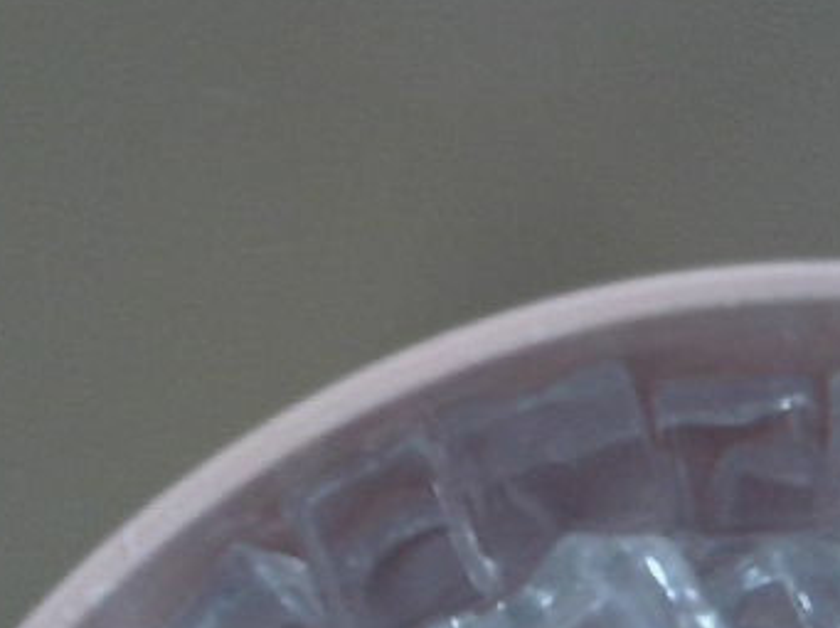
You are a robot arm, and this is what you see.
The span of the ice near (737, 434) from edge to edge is 0.023 meters.
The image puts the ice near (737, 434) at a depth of 0.183 meters.
